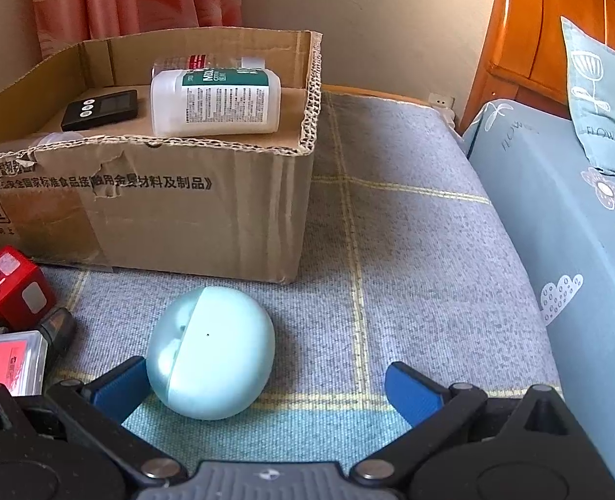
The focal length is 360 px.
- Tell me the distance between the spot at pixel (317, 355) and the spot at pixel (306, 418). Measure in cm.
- about 3.1 cm
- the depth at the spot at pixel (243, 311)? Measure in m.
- about 0.147 m
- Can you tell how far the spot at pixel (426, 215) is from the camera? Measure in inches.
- about 9.4 in
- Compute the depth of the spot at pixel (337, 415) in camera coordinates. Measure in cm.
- about 14.0 cm
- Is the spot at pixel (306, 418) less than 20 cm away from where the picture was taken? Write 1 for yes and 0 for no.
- 1
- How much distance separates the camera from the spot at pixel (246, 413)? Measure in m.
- about 0.137 m
